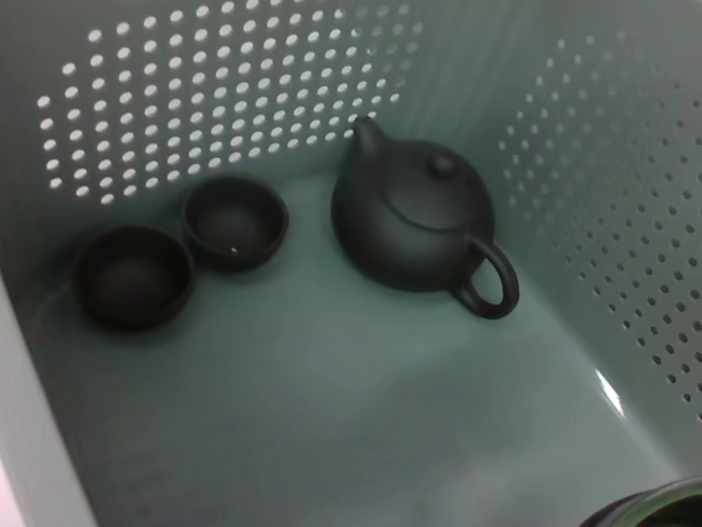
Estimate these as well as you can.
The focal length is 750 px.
Between the point at 575,313 and the point at 552,510, the one more in the foreground is the point at 552,510.
Between the point at 483,374 and the point at 208,29, the more distant from the lens is the point at 483,374.
As for the point at 424,521 and the point at 415,332, the farther away is the point at 415,332.
Measured in 3D, the distance from the point at 460,205 to the point at 552,510 is 0.14 meters.
From where the picture was taken, the point at 460,205 is about 0.34 meters away.
